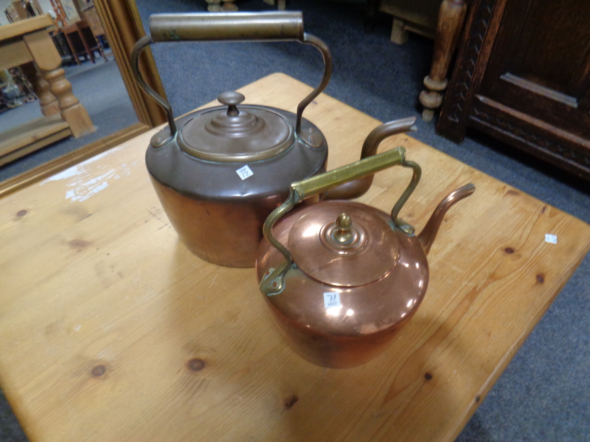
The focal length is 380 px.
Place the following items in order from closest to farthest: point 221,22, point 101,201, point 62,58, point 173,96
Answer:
point 221,22
point 101,201
point 62,58
point 173,96

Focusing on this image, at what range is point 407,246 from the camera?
0.51 metres

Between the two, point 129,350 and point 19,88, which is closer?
point 129,350

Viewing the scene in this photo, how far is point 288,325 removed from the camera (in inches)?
18.6

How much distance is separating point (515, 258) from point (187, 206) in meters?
0.60

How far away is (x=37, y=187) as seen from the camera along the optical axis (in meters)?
0.86

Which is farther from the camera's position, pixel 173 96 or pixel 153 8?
pixel 153 8

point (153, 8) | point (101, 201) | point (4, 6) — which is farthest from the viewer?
point (153, 8)

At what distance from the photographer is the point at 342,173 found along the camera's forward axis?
432 mm

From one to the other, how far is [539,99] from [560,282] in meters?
0.89

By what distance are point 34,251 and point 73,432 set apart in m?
0.37

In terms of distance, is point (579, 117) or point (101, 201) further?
point (579, 117)

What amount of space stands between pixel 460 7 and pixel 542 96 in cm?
42

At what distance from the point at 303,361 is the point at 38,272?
1.68 feet

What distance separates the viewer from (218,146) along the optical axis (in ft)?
1.89

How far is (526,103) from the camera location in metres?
1.34

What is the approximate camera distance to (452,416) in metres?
0.53

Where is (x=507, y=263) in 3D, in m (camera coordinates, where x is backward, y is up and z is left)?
(-0.71, -0.08, -0.40)

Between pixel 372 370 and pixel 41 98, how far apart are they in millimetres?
1723

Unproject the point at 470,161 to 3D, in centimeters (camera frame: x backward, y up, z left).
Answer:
(-157, 25, -72)

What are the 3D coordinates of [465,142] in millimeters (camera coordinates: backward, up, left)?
(-1669, 343, -743)

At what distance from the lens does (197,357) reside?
60 centimetres

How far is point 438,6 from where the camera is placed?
1.99 meters
